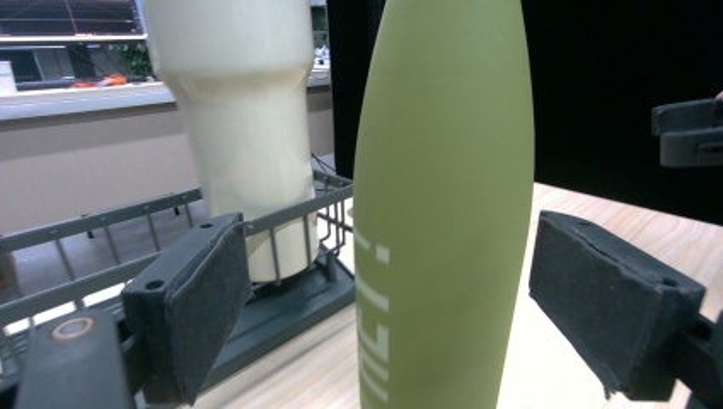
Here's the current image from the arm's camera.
(1) Which is closer to where the photo was taken from, the surface at (340, 142) or the surface at (258, 362)?
Solution: The surface at (258, 362).
(2) Which one is farther, camera-wise: the surface at (21, 236) or the surface at (60, 278)?
Solution: The surface at (60, 278).
(3) What's the spatial distance between the surface at (650, 19) and the surface at (210, 138) (inches)?
Solution: 42 inches.
(4) Distance of the surface at (340, 142) relative to the surface at (568, 74) (inches)?
Solution: 35 inches.
(5) Distance, the surface at (60, 278) to the surface at (258, 362) (inches)?
Solution: 69 inches.
